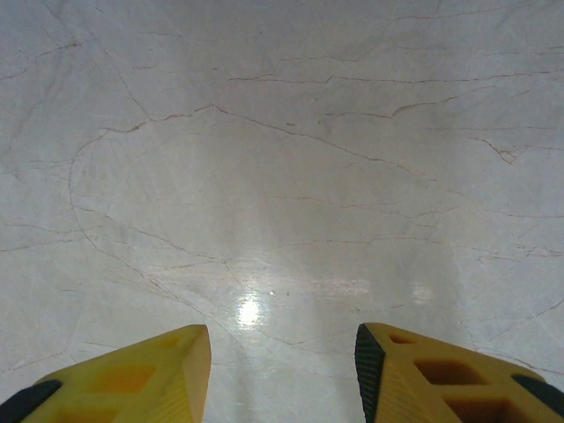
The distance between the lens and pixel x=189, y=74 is 18 cm.
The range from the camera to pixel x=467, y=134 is 16 cm.
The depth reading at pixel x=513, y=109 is 15 cm.
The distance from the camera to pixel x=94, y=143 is 20 cm.
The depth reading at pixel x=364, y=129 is 17 cm.
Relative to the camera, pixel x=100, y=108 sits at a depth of 19 cm.
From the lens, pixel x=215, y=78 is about 17 cm away.
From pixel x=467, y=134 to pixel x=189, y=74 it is 14 cm.
